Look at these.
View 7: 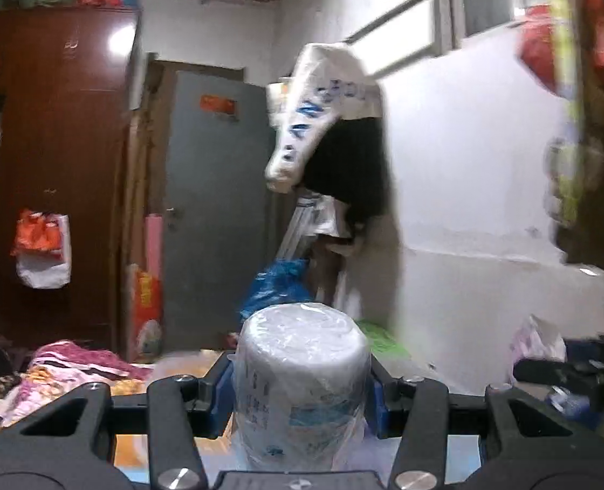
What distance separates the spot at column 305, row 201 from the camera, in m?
The picture puts the spot at column 305, row 201 at a depth of 2.06 m.
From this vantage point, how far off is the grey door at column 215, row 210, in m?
From where the picture was taken, the grey door at column 215, row 210 is about 2.67 m away.
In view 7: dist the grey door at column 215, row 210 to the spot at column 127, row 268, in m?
The 3D distance between the grey door at column 215, row 210 and the spot at column 127, row 268 comes to 0.71 m.
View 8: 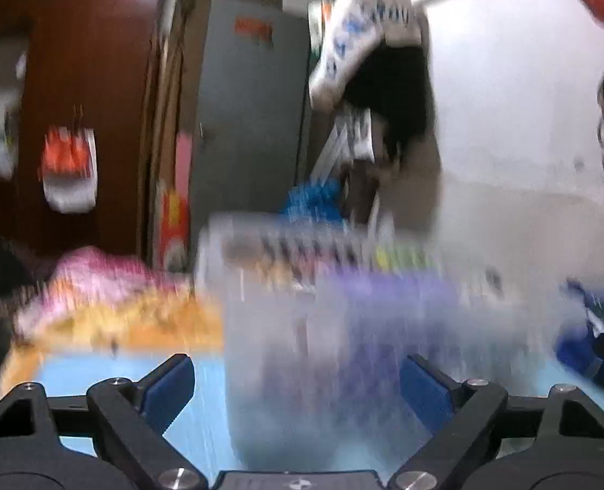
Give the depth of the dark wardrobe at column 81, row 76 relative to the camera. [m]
Relative to the camera, the dark wardrobe at column 81, row 76 sits at a depth of 1.90 m.
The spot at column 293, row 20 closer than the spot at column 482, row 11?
no
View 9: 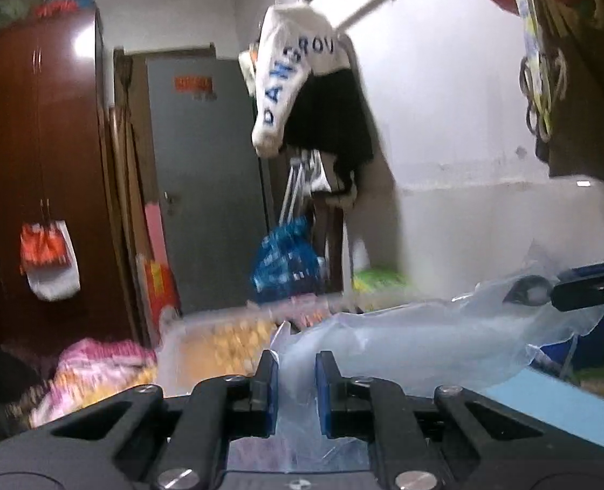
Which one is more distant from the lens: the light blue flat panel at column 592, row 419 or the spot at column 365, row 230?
From the camera's viewpoint, the farther of the light blue flat panel at column 592, row 419 and the spot at column 365, row 230 is the spot at column 365, row 230.
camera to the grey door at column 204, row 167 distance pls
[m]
The distance between the camera and the grey door at column 204, row 167 comes out to 2.64 m.
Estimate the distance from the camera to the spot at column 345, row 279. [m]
The distance from the camera to the spot at column 345, row 279 is 1.83 m.
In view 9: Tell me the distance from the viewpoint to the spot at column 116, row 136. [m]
The spot at column 116, row 136 lies at roughly 2.43 m from the camera.
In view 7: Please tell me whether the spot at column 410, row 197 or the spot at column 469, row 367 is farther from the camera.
As for the spot at column 410, row 197 and the spot at column 469, row 367, the farther away is the spot at column 410, row 197.
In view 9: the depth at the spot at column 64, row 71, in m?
Relative to the camera, the spot at column 64, row 71 sits at a depth of 1.94 m.
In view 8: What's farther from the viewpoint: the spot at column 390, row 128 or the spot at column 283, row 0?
Seen from the camera, of the spot at column 390, row 128 and the spot at column 283, row 0 the further one is the spot at column 283, row 0.
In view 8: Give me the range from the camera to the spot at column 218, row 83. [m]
The spot at column 218, row 83 is at a depth of 2.44 m.
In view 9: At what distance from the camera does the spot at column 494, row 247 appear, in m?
The spot at column 494, row 247 is at a depth of 1.01 m.
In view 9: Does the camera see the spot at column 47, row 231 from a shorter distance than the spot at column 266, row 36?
no
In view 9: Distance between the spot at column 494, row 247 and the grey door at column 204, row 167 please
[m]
Measured point to point, the spot at column 494, row 247 and the grey door at column 204, row 167 are 2.08 m apart.
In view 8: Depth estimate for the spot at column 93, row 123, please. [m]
The picture puts the spot at column 93, row 123 at a depth of 2.00 m.
